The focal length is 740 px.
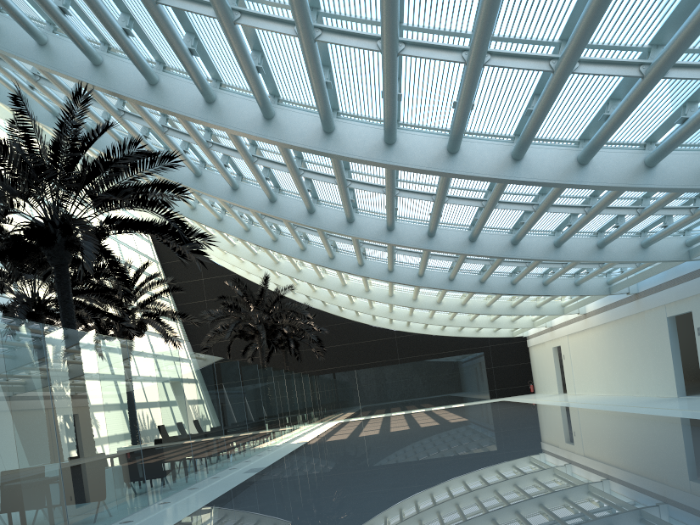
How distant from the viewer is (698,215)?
46.9 feet

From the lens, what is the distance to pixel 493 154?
11609 millimetres

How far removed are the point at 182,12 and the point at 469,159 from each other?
452 centimetres

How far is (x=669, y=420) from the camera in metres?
14.5

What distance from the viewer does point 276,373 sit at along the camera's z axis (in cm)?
2617

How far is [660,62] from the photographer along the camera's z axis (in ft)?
26.9

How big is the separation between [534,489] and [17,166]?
936 centimetres

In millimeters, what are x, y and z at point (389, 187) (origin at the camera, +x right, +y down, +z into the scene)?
(721, -1340, 14043)

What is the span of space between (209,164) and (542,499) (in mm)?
13032

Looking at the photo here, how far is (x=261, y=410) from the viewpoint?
2211 cm

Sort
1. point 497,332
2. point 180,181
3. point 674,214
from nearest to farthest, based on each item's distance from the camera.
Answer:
point 674,214, point 180,181, point 497,332

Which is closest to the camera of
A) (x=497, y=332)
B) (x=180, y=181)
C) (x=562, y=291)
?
(x=180, y=181)

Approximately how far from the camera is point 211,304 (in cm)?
4294

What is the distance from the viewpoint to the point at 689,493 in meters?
6.78

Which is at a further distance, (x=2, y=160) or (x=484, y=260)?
(x=484, y=260)

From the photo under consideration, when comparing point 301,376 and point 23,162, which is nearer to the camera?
point 23,162

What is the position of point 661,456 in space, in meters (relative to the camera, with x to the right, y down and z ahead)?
(4.06, 2.51, 9.49)

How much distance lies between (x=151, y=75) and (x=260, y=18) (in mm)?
3424

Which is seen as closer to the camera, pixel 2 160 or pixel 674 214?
pixel 2 160

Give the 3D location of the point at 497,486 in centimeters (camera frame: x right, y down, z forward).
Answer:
(180, 270, 874)

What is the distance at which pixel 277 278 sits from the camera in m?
36.3

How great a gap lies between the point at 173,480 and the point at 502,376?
3124cm

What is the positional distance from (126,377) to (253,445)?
9.40m
